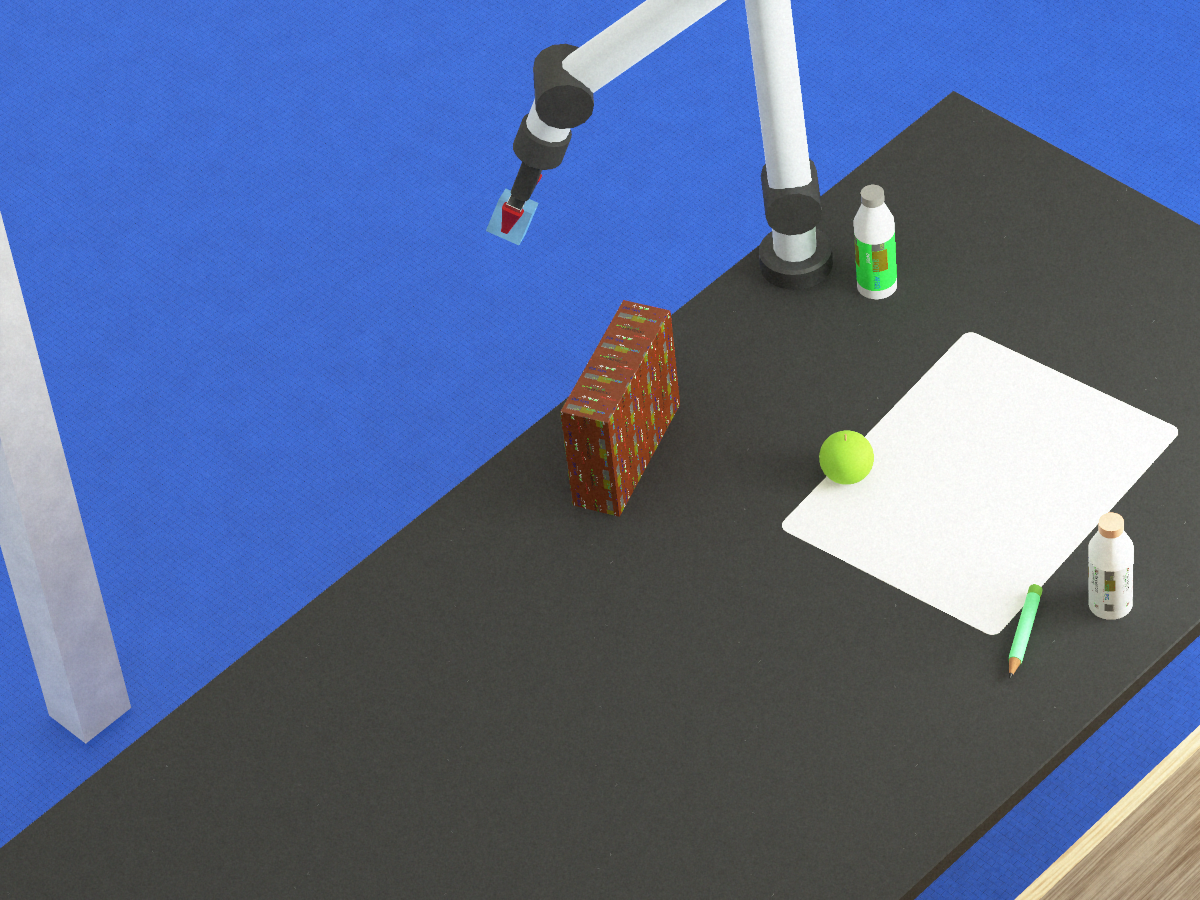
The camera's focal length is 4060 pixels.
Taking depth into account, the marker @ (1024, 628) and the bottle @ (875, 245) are 2.0 ft apart.
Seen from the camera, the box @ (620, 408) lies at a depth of 16.3 ft.
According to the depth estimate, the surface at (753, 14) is 16.4 ft from the camera.
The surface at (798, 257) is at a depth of 17.4 ft.
